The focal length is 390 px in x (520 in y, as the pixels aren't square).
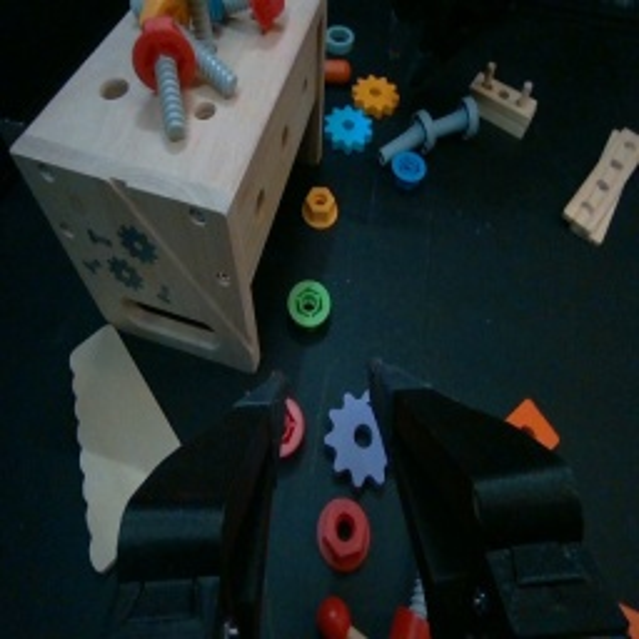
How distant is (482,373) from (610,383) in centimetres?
9.4

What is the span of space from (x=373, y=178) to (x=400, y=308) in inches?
4.39

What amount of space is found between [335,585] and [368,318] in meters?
0.14

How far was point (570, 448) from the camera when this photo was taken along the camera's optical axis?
26.2 centimetres

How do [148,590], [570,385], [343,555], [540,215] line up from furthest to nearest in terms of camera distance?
[540,215] → [570,385] → [343,555] → [148,590]

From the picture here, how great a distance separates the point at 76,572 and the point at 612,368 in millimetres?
373

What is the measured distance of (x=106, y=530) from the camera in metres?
0.23

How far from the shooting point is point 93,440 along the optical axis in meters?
0.25

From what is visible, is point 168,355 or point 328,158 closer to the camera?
point 168,355

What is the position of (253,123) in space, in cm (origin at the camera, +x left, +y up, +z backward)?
(3.6, 8.0, -20.7)

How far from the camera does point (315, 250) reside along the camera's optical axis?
32.8 centimetres

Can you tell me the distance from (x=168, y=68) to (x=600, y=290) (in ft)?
1.11

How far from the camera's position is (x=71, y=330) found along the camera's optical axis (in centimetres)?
28.9

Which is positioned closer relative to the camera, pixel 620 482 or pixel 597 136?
pixel 620 482

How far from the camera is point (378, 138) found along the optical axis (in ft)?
1.28

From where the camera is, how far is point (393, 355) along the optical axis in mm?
288

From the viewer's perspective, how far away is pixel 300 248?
32.8cm

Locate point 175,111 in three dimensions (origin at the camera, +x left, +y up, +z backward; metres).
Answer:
(0.072, 0.079, -0.193)

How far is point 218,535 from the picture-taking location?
69mm

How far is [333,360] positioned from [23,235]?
10.73 inches

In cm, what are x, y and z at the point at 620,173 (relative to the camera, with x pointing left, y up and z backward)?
(-29.1, 10.9, -37.6)

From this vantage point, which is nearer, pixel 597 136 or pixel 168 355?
pixel 168 355

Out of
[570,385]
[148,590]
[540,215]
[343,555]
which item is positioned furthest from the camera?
[540,215]
